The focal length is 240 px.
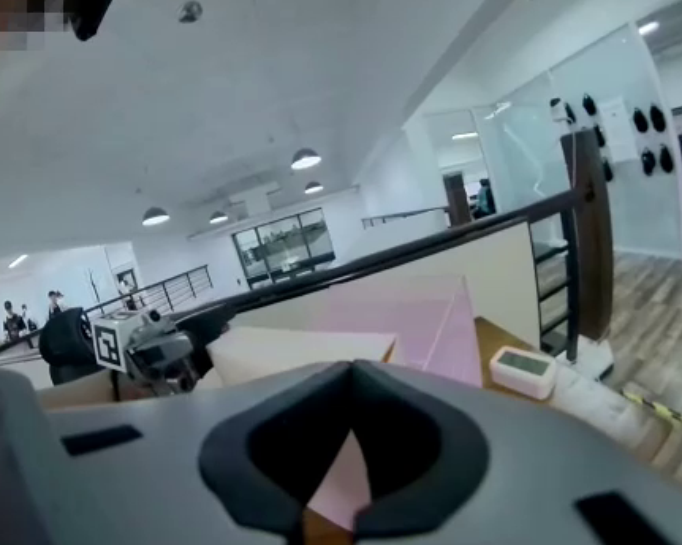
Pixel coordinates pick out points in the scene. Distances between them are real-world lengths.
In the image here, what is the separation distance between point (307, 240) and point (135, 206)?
4325 mm

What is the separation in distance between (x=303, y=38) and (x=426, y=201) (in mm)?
2685

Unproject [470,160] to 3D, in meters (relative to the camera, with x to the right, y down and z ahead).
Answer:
(3.476, -2.918, 5.402)

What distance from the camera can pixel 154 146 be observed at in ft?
10.414

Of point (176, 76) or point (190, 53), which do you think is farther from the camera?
point (176, 76)

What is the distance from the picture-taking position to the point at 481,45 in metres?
2.173

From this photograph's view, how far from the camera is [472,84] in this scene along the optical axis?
263.5cm

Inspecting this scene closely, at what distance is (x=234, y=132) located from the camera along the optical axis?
12.323ft

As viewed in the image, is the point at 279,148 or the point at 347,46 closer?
the point at 347,46

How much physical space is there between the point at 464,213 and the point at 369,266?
190.4cm

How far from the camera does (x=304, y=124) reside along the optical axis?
4205 millimetres

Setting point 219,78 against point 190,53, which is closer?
point 190,53

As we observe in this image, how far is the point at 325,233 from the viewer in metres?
6.524

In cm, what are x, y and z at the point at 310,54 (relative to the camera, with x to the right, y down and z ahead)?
(-44.9, -287.6, 241.1)

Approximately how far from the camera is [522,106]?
2287mm

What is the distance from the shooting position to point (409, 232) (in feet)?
7.245

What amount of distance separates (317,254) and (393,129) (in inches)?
169.87

